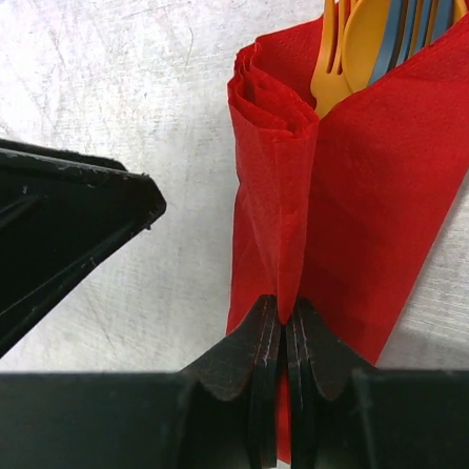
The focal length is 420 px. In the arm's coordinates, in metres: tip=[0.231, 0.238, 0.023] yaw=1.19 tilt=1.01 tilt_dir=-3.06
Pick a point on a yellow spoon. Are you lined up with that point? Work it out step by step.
Yellow spoon: pixel (365, 28)
Where the gripper would land, going straight down: (309, 294)
Error right in the image ≈ 0.029 m
Error up in the image ≈ 0.095 m
Image right, in the arm's axes = (cos(yaw), sin(yaw)) = (cos(1.19), sin(1.19)) = (0.372, 0.928)
Image up, in the arm's axes = (-sin(yaw), cos(yaw)) = (-0.928, 0.372)
Move = error right · image right + error up · image up = 0.029 · (0.372, 0.928) + 0.095 · (-0.928, 0.372) = (-0.077, 0.062) m
Target = tip + move = (0.231, 0.238) + (-0.077, 0.062) = (0.154, 0.300) m
Distance to move = √((-0.077)² + 0.062²) = 0.099 m
Lined up (within 0.02 m)? 0.099 ≥ 0.02, so no
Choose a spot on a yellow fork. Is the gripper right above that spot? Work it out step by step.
Yellow fork: pixel (330, 88)
Where the gripper would land, going straight down: (309, 294)
Error right in the image ≈ 0.014 m
Error up in the image ≈ 0.078 m
Image right, in the arm's axes = (cos(yaw), sin(yaw)) = (cos(1.19), sin(1.19)) = (0.372, 0.928)
Image up, in the arm's axes = (-sin(yaw), cos(yaw)) = (-0.928, 0.372)
Move = error right · image right + error up · image up = 0.014 · (0.372, 0.928) + 0.078 · (-0.928, 0.372) = (-0.067, 0.042) m
Target = tip + move = (0.231, 0.238) + (-0.067, 0.042) = (0.164, 0.280) m
Distance to move = √((-0.067)² + 0.042²) = 0.079 m
Lined up (within 0.02 m)? 0.079 ≥ 0.02, so no
